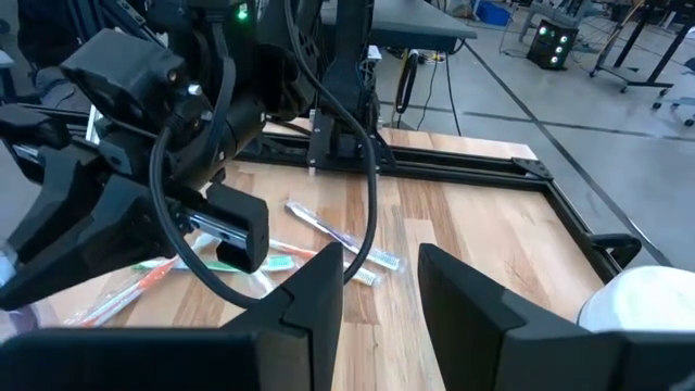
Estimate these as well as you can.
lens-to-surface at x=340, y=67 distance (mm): 482
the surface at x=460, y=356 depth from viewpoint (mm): 74
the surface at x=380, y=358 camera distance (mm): 359
